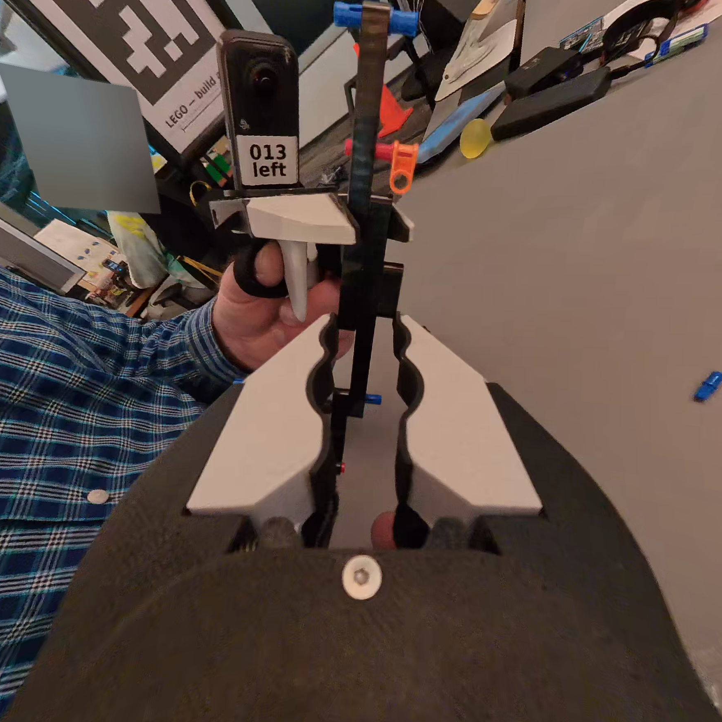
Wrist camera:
Q: Tell me the distance from the viewpoint to the spot at pixel (126, 519).
A: About 62mm
Q: Please tell me the depth of the spot at pixel (290, 555) as seen from the camera.
A: About 53mm
Q: The spot at pixel (413, 113) is how far from the camera?
A: About 3038mm
Q: At what distance from the camera does the spot at pixel (79, 529) appear?
A: About 195mm
Q: camera distance: the spot at pixel (328, 70) less than the spot at pixel (563, 339)? (Y/N)
A: N
